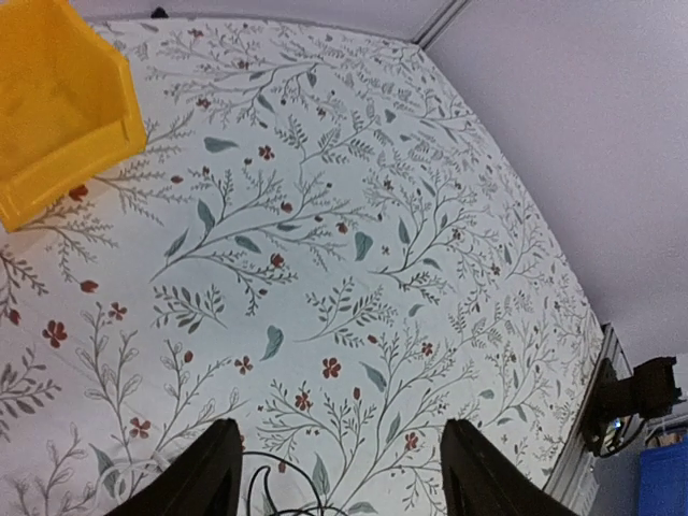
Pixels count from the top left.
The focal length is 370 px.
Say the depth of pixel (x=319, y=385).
~25.9 cm.
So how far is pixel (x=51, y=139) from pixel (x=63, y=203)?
~6.3 cm.
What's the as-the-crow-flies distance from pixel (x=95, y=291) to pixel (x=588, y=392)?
~64.0 cm.
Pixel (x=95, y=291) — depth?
~20.2 cm.
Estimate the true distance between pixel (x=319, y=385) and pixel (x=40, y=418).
~19.5 cm.
